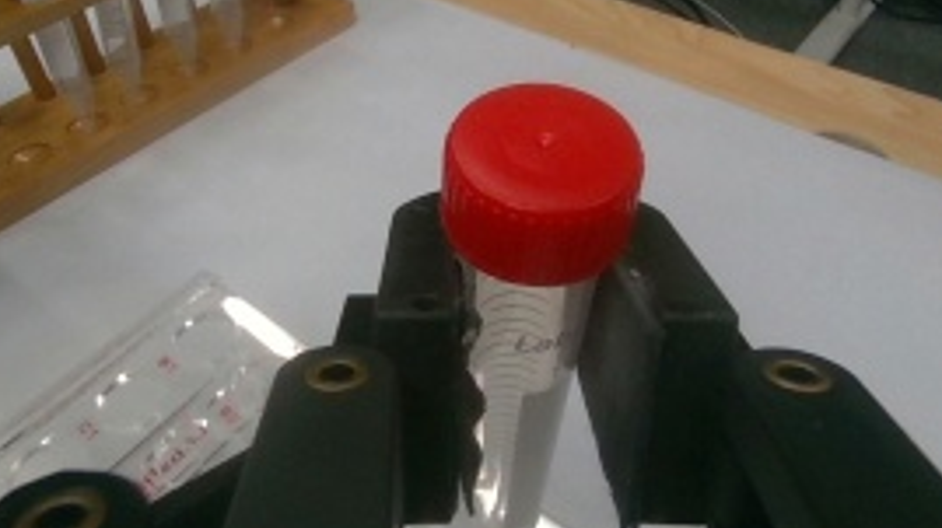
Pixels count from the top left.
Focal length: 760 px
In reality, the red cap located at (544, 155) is 18 mm wide.
